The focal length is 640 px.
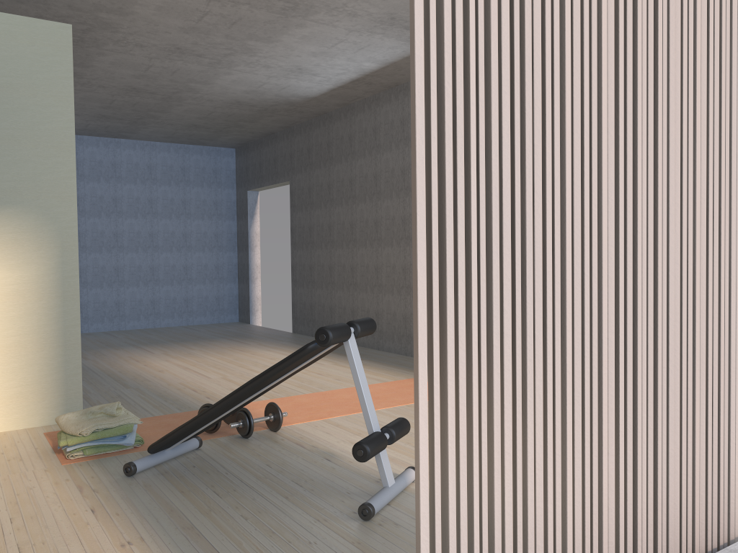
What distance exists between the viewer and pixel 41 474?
10.1ft

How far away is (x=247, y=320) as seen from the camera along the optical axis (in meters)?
9.96

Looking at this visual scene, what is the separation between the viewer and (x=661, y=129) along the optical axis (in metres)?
1.50

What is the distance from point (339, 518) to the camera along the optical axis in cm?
252

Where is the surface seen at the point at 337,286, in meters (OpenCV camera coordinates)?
(-0.37, 0.12, 7.64)

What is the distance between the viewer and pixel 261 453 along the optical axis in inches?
132

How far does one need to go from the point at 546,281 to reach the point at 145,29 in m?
4.48

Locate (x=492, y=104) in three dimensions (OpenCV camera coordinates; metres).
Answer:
(0.23, -0.33, 1.21)

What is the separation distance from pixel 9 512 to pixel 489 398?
7.59 ft

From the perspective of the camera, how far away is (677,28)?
5.04 ft

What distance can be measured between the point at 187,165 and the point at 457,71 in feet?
30.1

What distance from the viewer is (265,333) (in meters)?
8.69

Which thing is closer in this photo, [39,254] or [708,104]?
[708,104]

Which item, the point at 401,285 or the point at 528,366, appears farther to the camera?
the point at 401,285

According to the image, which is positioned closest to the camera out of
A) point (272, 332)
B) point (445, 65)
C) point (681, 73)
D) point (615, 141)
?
point (445, 65)

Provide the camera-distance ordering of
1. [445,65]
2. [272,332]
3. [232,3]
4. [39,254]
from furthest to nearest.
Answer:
[272,332] > [232,3] > [39,254] > [445,65]

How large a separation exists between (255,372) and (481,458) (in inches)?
185

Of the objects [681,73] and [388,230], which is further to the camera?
[388,230]

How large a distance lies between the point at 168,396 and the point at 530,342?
4.03m

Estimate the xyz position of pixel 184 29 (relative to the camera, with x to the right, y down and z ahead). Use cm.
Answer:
(-139, -187, 483)

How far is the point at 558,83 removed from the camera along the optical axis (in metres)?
1.30

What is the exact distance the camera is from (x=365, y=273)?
281 inches

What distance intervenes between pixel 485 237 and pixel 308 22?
159 inches
